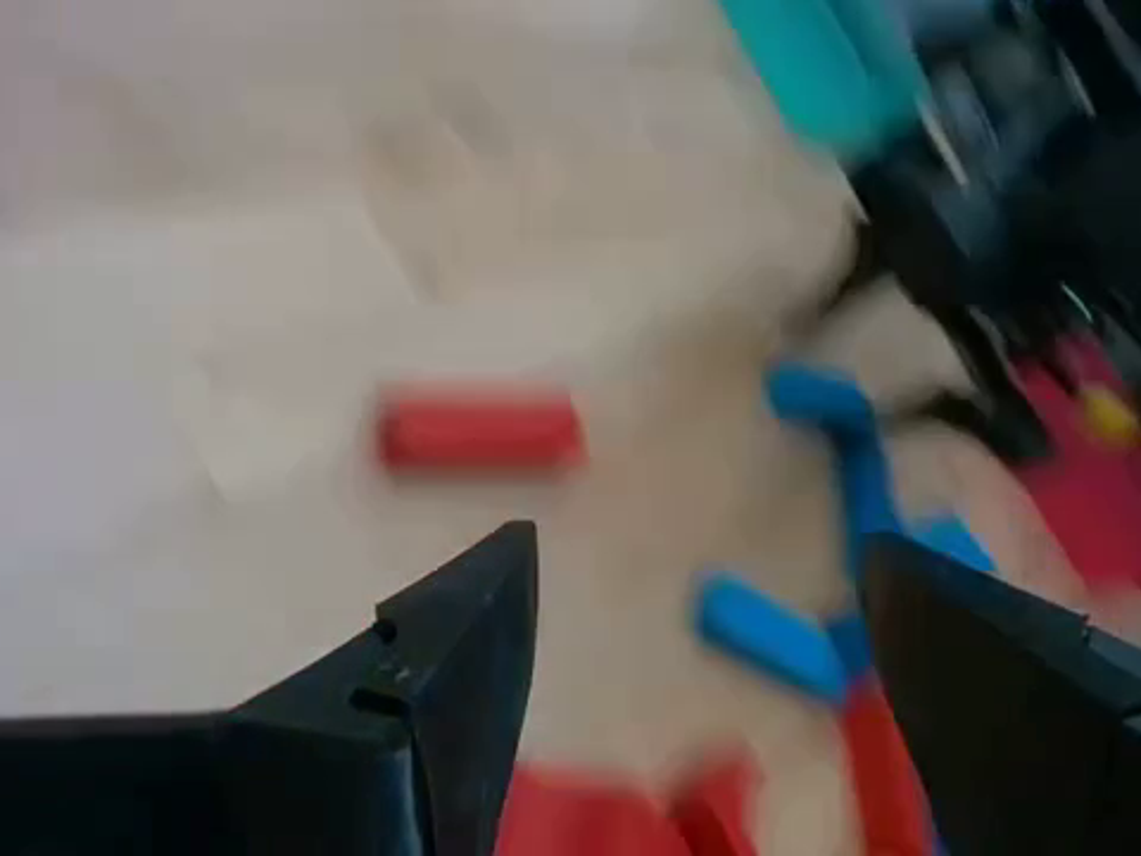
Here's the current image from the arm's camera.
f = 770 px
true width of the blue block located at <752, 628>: 30 mm
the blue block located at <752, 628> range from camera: 325 mm
